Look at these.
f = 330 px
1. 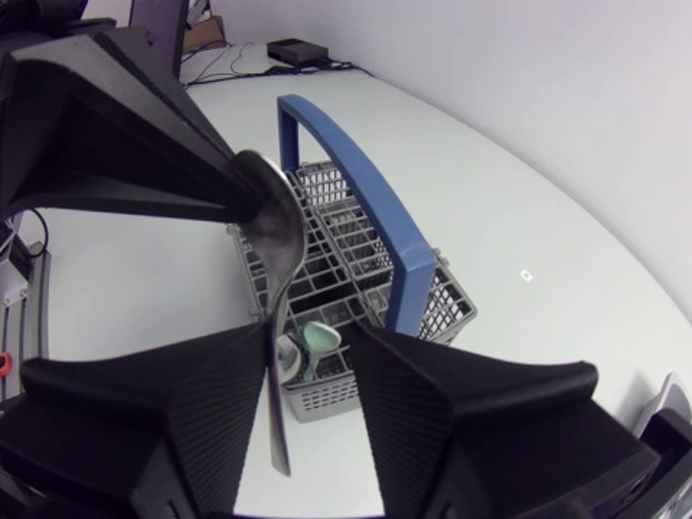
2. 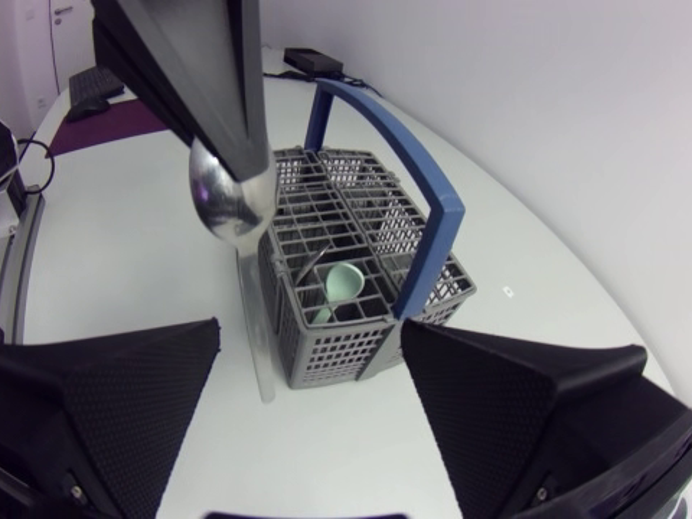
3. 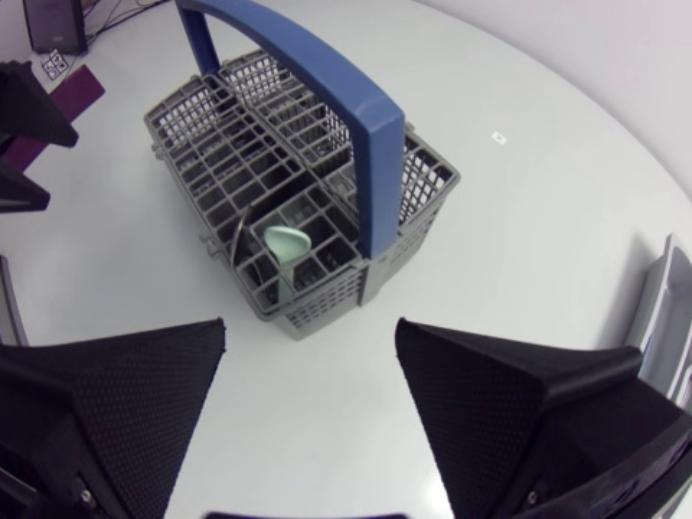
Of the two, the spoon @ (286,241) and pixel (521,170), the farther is pixel (521,170).
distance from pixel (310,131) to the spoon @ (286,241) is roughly 97 millimeters
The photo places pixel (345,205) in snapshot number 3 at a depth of 185 millimeters.
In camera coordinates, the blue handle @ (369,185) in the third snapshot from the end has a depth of 161 millimeters.
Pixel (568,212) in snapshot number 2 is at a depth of 559 millimeters.
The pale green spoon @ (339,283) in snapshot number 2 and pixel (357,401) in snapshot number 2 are 143 millimeters apart.
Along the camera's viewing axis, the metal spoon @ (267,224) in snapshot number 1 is 97 millimeters out.
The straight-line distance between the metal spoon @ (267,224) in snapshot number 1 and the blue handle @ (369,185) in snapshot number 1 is 77 millimeters.
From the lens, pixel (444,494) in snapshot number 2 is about 237 millimeters away.
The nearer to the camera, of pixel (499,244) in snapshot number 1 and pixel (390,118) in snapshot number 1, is pixel (499,244) in snapshot number 1.
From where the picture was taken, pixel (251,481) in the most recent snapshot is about 227 millimeters away.
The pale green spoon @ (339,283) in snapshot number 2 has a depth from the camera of 213 millimeters.
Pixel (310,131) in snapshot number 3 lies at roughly 214 millimeters from the camera.
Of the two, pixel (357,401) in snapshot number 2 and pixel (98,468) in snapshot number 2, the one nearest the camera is pixel (98,468) in snapshot number 2.
